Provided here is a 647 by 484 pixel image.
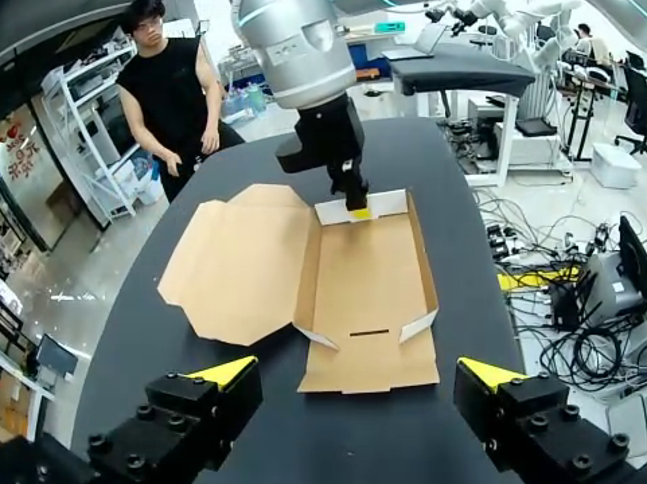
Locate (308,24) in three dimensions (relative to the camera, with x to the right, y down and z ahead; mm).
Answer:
(-22, -207, 213)

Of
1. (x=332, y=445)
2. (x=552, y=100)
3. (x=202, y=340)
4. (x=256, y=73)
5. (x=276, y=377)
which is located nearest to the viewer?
(x=332, y=445)

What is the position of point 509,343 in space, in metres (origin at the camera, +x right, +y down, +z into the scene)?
(0.196, 0.107, 0.241)

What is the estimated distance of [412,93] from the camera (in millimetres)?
1146

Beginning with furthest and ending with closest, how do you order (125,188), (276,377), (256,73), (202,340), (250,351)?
(256,73)
(125,188)
(202,340)
(250,351)
(276,377)

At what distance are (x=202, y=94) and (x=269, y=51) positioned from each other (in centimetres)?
121.2

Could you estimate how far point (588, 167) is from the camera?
144.2 cm

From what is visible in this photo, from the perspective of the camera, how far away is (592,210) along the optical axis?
1.173m

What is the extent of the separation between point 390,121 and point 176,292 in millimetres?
627

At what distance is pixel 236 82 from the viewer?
394.6cm

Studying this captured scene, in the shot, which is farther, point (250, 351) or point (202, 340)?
point (202, 340)

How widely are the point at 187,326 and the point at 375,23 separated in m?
4.502

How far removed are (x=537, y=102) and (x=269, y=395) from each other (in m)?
2.099

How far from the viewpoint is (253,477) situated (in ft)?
0.690

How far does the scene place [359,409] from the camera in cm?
24.3

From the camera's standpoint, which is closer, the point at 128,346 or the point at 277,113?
the point at 128,346

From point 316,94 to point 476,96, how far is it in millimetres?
2248

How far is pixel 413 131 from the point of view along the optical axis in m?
0.612

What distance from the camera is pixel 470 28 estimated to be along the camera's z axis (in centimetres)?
284.3

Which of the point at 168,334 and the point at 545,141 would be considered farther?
the point at 545,141

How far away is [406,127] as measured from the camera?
635 mm

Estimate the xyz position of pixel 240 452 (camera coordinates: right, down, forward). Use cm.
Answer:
(-9.8, 22.0, 23.3)

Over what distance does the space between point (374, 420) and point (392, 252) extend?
0.215m
